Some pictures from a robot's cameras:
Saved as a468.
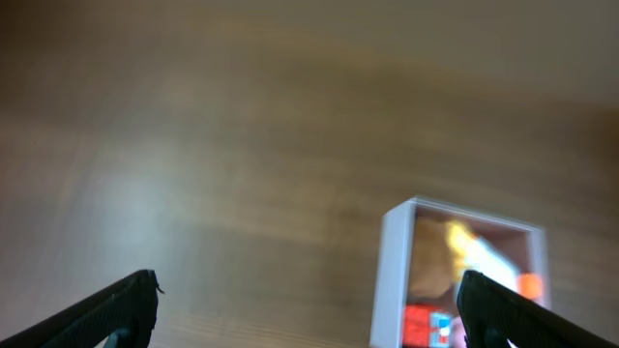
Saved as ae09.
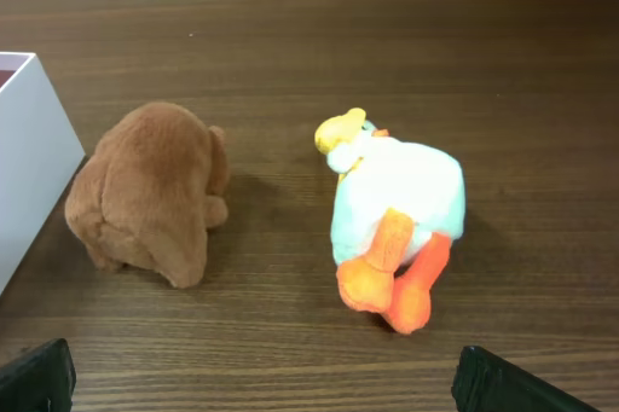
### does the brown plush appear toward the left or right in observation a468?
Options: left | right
right

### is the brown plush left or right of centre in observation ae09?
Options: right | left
left

